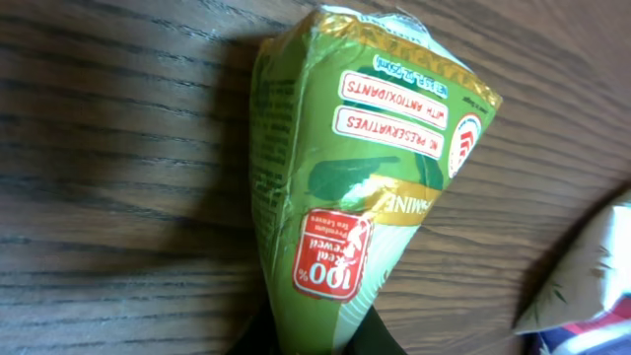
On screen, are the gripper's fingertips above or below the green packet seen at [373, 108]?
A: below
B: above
A: below
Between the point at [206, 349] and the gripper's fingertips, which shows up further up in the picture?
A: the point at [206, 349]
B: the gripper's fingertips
B: the gripper's fingertips
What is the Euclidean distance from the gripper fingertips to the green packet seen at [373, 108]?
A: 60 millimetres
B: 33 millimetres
A: 60 millimetres
